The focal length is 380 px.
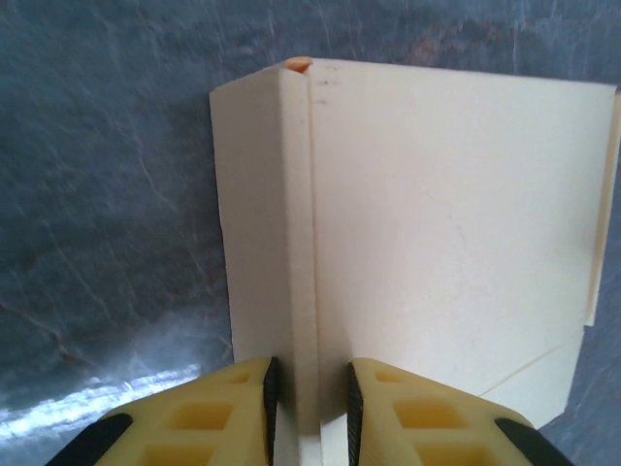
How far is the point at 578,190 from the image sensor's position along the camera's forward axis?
0.466 feet

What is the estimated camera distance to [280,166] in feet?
0.25

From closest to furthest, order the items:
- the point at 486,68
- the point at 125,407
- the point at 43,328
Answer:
the point at 125,407
the point at 43,328
the point at 486,68

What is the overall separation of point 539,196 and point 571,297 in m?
0.06

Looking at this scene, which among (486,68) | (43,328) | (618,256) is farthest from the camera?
(618,256)

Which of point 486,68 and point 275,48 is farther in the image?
point 486,68

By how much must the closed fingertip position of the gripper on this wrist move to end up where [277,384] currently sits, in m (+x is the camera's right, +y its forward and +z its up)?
(-0.008, -0.003, -0.001)

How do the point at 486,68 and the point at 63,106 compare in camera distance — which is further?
the point at 486,68

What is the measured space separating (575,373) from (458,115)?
28.0cm

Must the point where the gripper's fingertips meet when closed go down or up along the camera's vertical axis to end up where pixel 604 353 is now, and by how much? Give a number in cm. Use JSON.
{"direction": "down", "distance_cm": 6.3}

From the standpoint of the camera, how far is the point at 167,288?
10.5 centimetres

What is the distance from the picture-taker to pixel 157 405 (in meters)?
0.07

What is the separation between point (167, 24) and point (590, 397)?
39.1cm

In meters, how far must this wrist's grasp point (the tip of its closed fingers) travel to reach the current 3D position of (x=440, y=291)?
0.04

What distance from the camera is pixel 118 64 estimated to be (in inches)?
3.51

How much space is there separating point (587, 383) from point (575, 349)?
17.7 cm

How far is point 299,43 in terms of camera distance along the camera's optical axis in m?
0.11

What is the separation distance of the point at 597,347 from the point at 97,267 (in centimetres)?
35.7

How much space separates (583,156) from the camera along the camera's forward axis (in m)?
0.14

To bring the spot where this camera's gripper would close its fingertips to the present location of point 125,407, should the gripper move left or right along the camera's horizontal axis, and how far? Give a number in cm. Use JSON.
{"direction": "left", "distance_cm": 3.3}

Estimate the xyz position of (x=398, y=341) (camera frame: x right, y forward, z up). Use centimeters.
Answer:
(2.4, 10.0, -2.8)

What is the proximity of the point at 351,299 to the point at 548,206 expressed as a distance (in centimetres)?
9.0

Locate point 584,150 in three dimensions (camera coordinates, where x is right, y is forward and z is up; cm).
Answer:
(10.3, 13.9, 3.1)

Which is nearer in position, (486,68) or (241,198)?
(241,198)

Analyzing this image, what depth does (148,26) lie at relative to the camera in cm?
9.1

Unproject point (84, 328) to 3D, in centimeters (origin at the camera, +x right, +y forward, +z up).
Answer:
(-5.6, 9.6, -2.4)

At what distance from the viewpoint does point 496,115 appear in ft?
0.35
